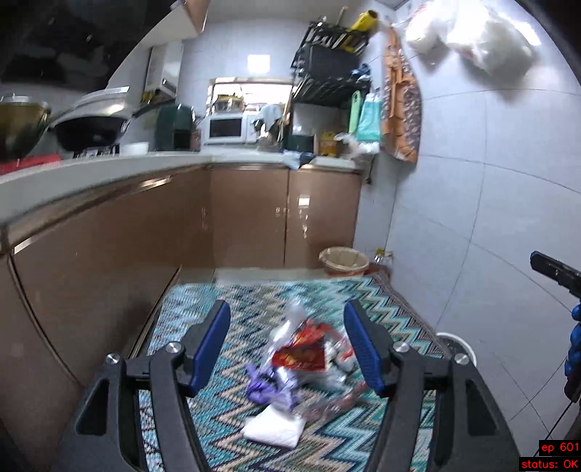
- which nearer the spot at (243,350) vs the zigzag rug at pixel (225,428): the zigzag rug at pixel (225,428)
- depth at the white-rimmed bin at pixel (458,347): 59.4 centimeters
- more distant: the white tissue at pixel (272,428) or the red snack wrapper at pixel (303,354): the red snack wrapper
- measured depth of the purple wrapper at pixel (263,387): 27.0 centimeters
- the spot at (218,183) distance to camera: 119.9 centimeters
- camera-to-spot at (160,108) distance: 100.1 centimeters
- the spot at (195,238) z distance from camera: 93.1 centimeters
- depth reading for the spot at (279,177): 123.2 centimeters
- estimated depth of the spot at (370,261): 121.8 centimeters
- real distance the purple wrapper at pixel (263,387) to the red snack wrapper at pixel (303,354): 7.8 centimeters
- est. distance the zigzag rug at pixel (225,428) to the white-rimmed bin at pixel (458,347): 83.3 centimeters
